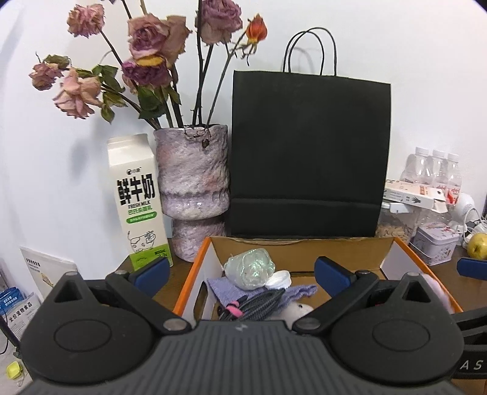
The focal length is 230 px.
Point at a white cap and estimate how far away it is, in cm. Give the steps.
Position in the image: (278, 279)
Edge pixels: (267, 280), (291, 279)
Apparent span = sqrt((291 - 267)**2 + (280 - 279)**2) = 24 px
Actual span ~ 3.4 cm
Distance = focal length * actual span / apparent span = 230 * 3.4 / 24 = 32.6 cm
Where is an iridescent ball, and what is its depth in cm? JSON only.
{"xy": [250, 269], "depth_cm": 29.7}
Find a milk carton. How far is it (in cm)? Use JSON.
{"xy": [137, 200], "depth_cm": 32.2}
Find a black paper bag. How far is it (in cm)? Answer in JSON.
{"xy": [307, 158], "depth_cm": 32.6}
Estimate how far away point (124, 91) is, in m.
0.333
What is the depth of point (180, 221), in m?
0.380
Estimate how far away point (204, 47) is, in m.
0.381
